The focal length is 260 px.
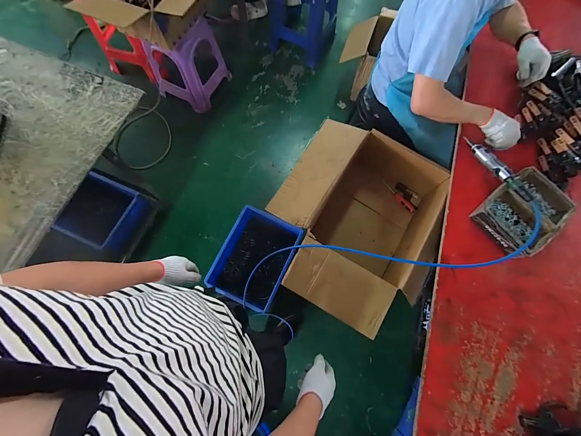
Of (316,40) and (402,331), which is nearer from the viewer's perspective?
(402,331)

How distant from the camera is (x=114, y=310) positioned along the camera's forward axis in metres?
0.30

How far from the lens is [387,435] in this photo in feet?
4.12

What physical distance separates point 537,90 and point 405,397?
1374mm

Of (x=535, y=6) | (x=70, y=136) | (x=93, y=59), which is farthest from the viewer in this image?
(x=93, y=59)

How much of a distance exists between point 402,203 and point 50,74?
138.1cm

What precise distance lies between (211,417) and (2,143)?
41.89 inches

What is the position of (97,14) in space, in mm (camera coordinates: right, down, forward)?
(-803, -848, 1091)

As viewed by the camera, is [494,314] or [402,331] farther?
[402,331]

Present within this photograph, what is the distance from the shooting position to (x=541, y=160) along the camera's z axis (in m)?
0.85

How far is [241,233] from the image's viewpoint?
1.50 meters

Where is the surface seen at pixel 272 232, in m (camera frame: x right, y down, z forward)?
(-0.103, 0.078, 1.490)

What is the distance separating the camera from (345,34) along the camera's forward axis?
2.03 metres

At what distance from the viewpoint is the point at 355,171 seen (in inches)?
46.89

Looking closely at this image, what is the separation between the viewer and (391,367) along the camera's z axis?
1.30m

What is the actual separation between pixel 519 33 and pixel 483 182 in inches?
20.83

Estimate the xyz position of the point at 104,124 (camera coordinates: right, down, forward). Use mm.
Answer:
(-606, -305, 857)

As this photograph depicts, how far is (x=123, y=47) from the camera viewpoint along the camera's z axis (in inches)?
64.98

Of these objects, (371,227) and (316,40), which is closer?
(371,227)

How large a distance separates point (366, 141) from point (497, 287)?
2.139 feet

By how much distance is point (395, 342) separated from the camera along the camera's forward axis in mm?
1287

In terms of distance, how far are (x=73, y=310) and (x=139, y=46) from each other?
176.7cm

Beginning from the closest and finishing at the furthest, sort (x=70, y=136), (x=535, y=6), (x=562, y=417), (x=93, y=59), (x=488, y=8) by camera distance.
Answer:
1. (x=562, y=417)
2. (x=488, y=8)
3. (x=70, y=136)
4. (x=535, y=6)
5. (x=93, y=59)
